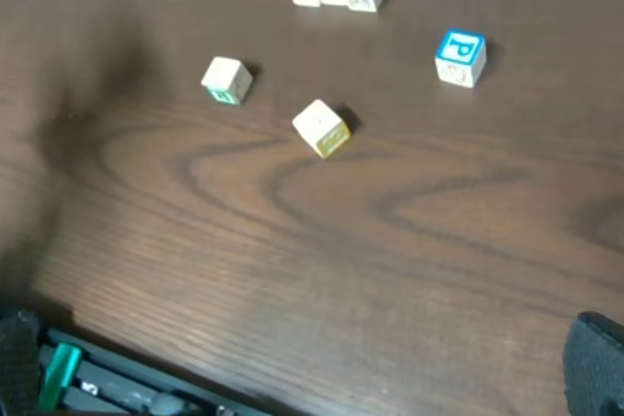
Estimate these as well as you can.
The fingertips would draw even with the white block at 225,80 after a forward move of 401mm.
Lining my fingers up with the white block at 225,80 takes a sideways move of 63mm left.
